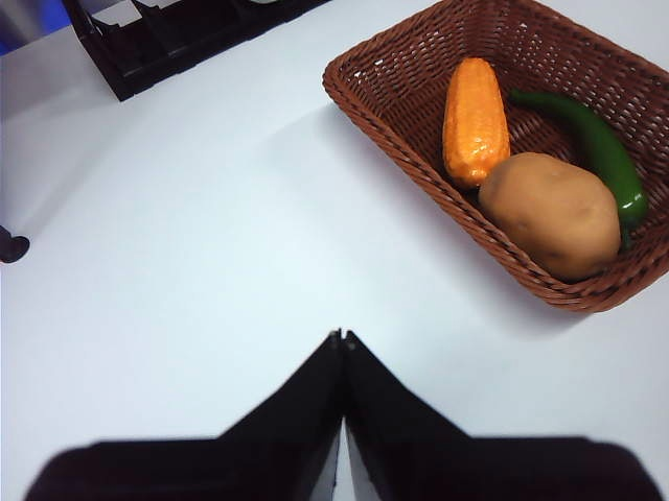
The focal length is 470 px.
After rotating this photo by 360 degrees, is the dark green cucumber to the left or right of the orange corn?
right
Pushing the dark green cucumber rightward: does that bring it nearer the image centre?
no
